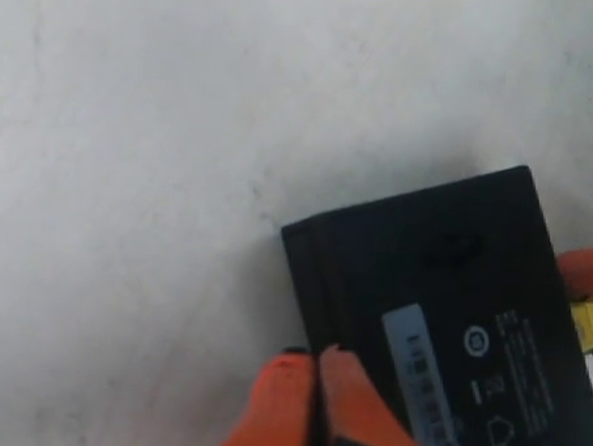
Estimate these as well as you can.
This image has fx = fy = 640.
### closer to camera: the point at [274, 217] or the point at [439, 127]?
The point at [274, 217]

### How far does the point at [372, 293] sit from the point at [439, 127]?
61 mm

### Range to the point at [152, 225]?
130 mm

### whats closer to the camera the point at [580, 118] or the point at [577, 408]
The point at [577, 408]

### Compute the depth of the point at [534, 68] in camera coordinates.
182 mm

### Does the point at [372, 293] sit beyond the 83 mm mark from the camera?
Yes

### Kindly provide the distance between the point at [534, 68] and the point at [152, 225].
119 mm

